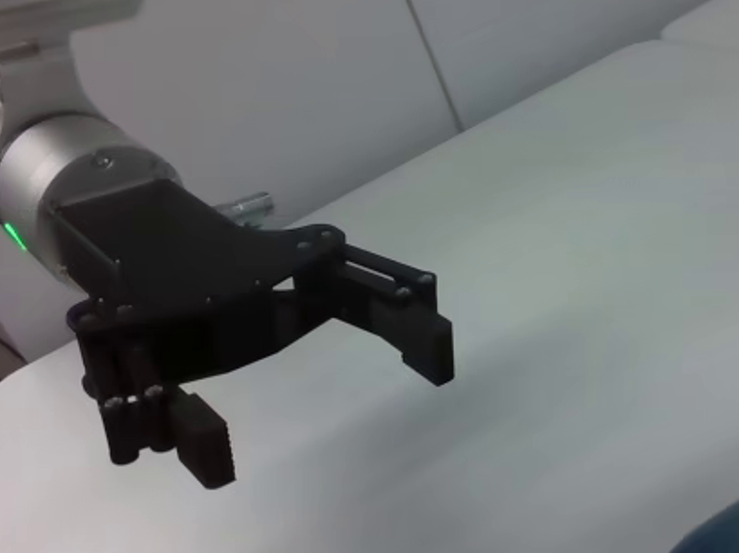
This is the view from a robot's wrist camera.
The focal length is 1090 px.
<question>Estimate the distance from the camera to the surface at (526, 163).
A) 148.9cm B) 283.0cm C) 78.3cm</question>
<answer>C)</answer>
<question>the surface at (494, 17) further from lens than the surface at (497, 385)
A) No B) Yes</question>
<answer>B)</answer>
<question>How far away from the viewer does the surface at (233, 255) sit?
A) 38.1cm B) 272.6cm C) 141.5cm D) 73.4cm</question>
<answer>A)</answer>
<question>Looking at this photo, would you say the surface at (172, 534) is nearer to the camera than the surface at (479, 190)?
A) Yes B) No</question>
<answer>A)</answer>
<question>40cm — is the surface at (194, 28) closer than that to the camera?
A) Yes B) No</question>
<answer>B)</answer>
<question>How far is it from the surface at (194, 28) over to the surface at (172, 534)?
A) 45.3cm B) 96.1cm</question>
<answer>A)</answer>
<question>Estimate the distance that separates the surface at (494, 17) and the surface at (497, 385).
A) 47.8cm B) 25.2cm</question>
<answer>A)</answer>
